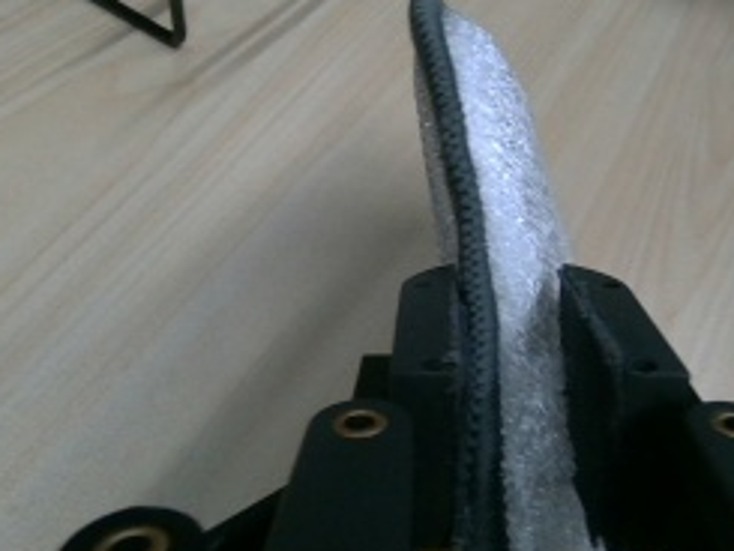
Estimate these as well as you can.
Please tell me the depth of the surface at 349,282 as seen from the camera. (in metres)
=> 0.185 m
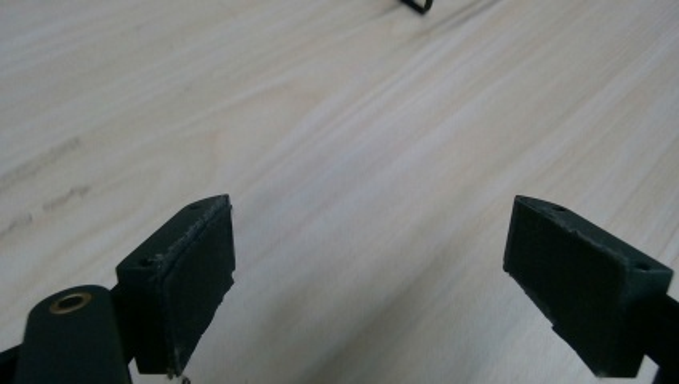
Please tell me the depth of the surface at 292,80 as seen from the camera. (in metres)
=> 0.180 m
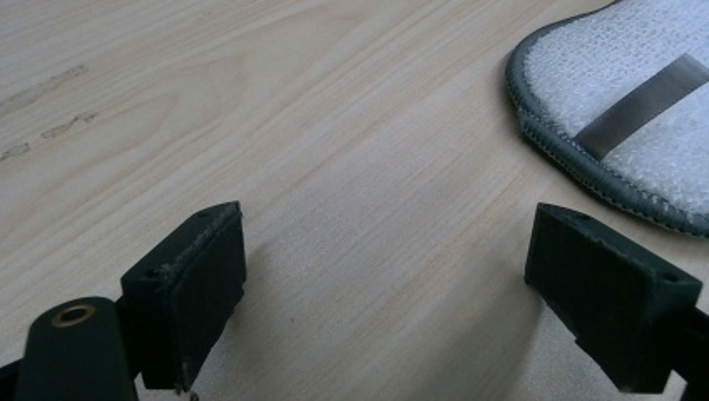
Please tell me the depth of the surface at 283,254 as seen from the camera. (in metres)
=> 0.108 m
